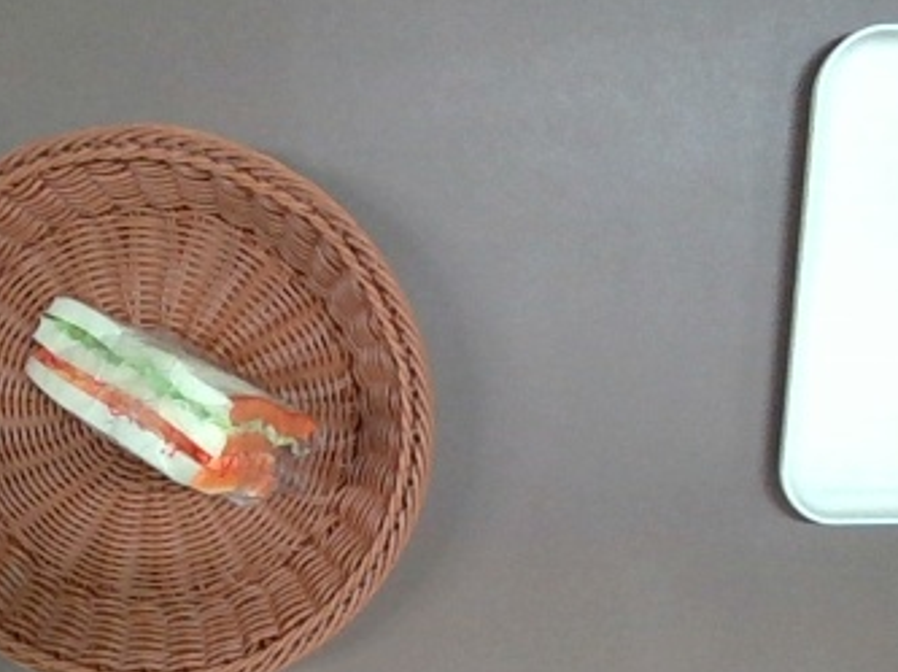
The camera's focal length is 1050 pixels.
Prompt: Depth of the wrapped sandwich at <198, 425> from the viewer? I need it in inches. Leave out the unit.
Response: 18.2

